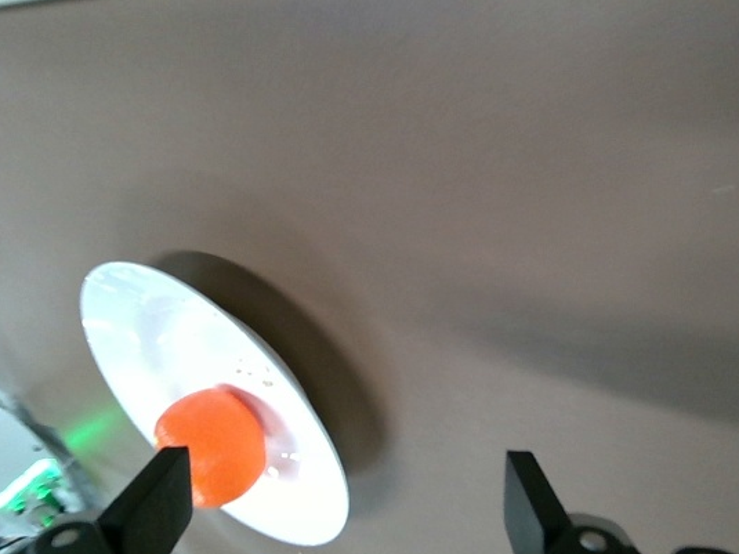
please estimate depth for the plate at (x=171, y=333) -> 36.1 centimeters.
